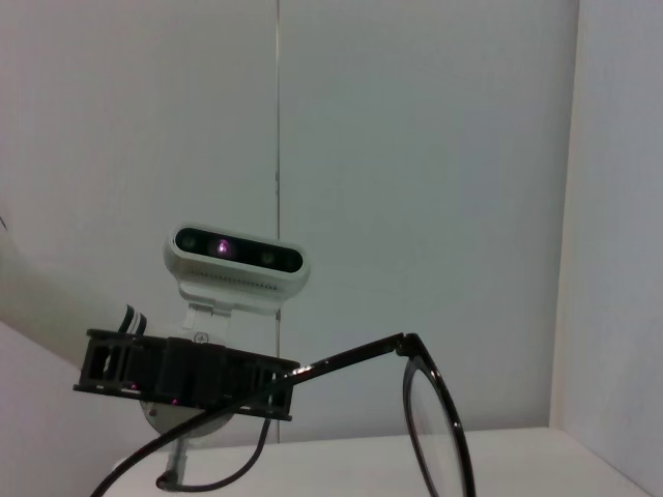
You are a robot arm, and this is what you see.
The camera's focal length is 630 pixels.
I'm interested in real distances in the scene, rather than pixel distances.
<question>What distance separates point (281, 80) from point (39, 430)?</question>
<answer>478 mm</answer>
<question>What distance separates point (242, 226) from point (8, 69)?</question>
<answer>287 mm</answer>
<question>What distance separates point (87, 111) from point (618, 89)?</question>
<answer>567 mm</answer>
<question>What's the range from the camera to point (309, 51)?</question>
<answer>705 mm</answer>
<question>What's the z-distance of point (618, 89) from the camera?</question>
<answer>678 mm</answer>
